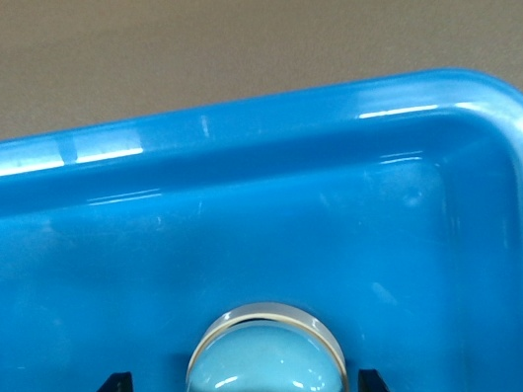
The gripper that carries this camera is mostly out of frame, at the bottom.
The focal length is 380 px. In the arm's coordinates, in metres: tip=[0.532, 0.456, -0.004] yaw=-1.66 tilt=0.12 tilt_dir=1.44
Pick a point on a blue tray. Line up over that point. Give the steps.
Blue tray: at (392, 206)
Where the gripper would land: (245, 377)
Gap right in the picture ≈ 0.060 m
Gap up in the picture ≈ 0.072 m
Picture right, in the arm's axes = (cos(yaw), sin(yaw)) = (cos(-1.66), sin(-1.66)) = (-0.089, -0.996)
Picture up, in the arm's axes = (-sin(yaw), cos(yaw)) = (0.996, -0.089)
Move = gap right × picture right + gap up × picture up = 0.060 × (-0.089, -0.996) + 0.072 × (0.996, -0.089) = (0.066, -0.066) m
Target = tip + move = (0.532, 0.456) + (0.066, -0.066) = (0.598, 0.390) m
Distance to move = √(0.066² + (-0.066)²) = 0.093 m
Already lined up (within 0.02 m)? 0.093 ≥ 0.02, so no
